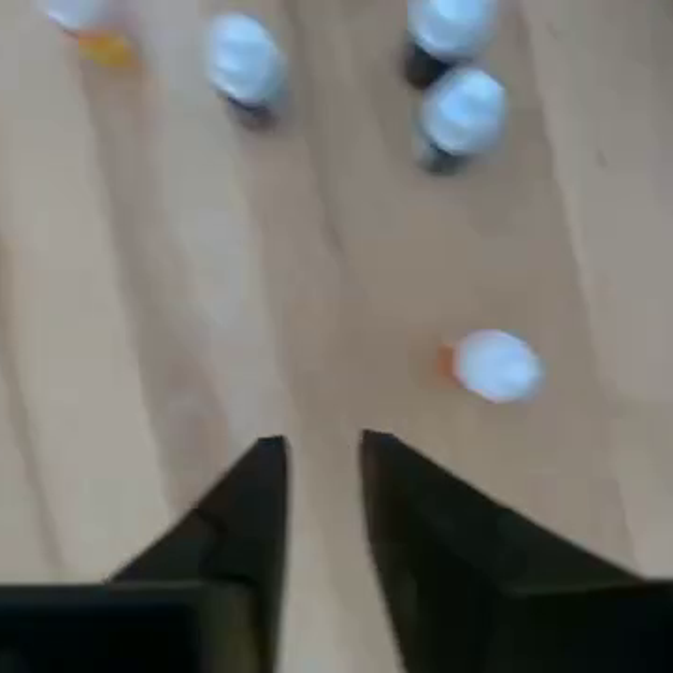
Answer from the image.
If a robot sorting these two by position mixed up its rule and ordered them right-to-left instead of left-to-right, which comes first, the tiny white-capped plastic bottle at (x=243, y=55) or the dark food coloring bottle at (x=451, y=28)?
Answer: The dark food coloring bottle
When passing the tiny white-capped plastic bottle at (x=243, y=55) over to the dark food coloring bottle at (x=451, y=28), does the object travel leftward in the photo?
Answer: No
